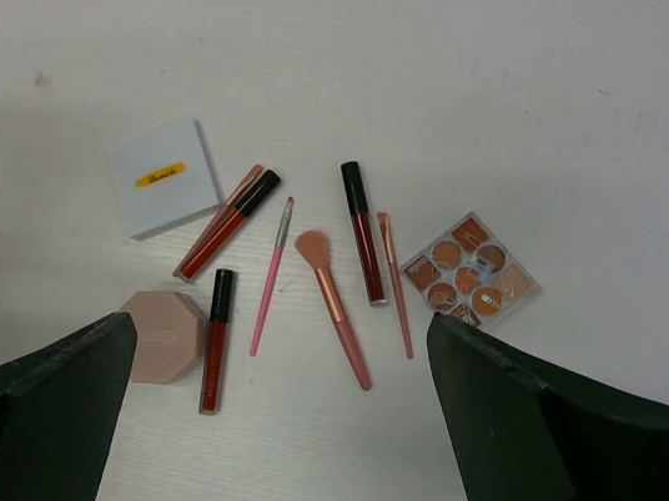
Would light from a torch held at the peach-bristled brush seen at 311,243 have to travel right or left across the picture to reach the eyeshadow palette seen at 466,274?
right
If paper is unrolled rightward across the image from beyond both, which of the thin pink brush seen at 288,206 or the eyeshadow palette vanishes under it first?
the thin pink brush
